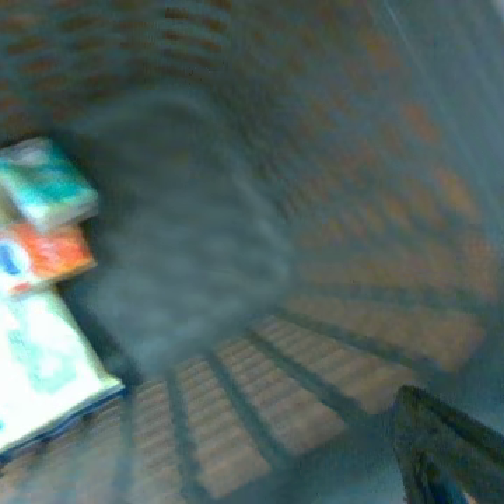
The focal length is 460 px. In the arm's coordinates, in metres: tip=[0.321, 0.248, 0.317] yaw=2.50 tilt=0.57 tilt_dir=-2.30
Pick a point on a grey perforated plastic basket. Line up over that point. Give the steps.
Grey perforated plastic basket: at (416, 242)
Going straight down, the gripper lands at: (168, 329)
Error right in the image ≈ 0.130 m
Error up in the image ≈ 0.056 m
Image right, in the arm's axes = (cos(yaw), sin(yaw)) = (cos(2.50), sin(2.50)) = (-0.801, 0.598)
Image up, in the arm's axes = (-sin(yaw), cos(yaw)) = (-0.598, -0.801)
Move = error right · image right + error up · image up = 0.130 · (-0.801, 0.598) + 0.056 · (-0.598, -0.801) = (-0.138, 0.033) m
Target = tip + move = (0.321, 0.248) + (-0.138, 0.033) = (0.183, 0.281) m
Distance to move = √((-0.138)² + 0.033²) = 0.142 m
Lined up to begin with (within 0.02 m)? 0.142 ≥ 0.02, so no
